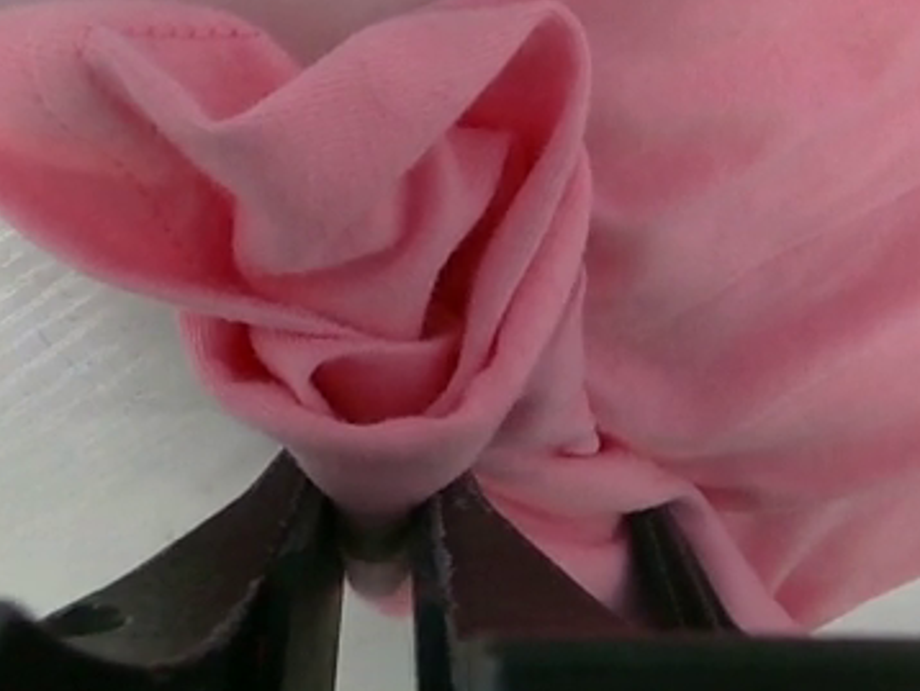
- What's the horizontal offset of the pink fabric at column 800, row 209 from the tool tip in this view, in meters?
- Right 0.062 m.
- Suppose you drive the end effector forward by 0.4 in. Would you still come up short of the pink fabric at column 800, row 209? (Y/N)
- Y.
